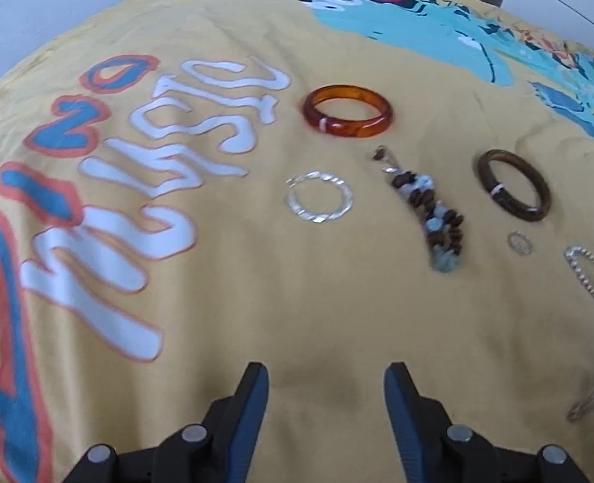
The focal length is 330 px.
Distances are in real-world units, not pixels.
distance from the point at (x=158, y=237) to the point at (x=516, y=353) is roughly 20.5 centimetres
The point at (x=454, y=139) appears at a camera distance of 25.3 centimetres.
Out of the point at (x=516, y=353) and the point at (x=176, y=400), closest to the camera is the point at (x=176, y=400).
From the camera's viewpoint, the closer of the point at (x=415, y=74) and the point at (x=527, y=144) is the point at (x=527, y=144).
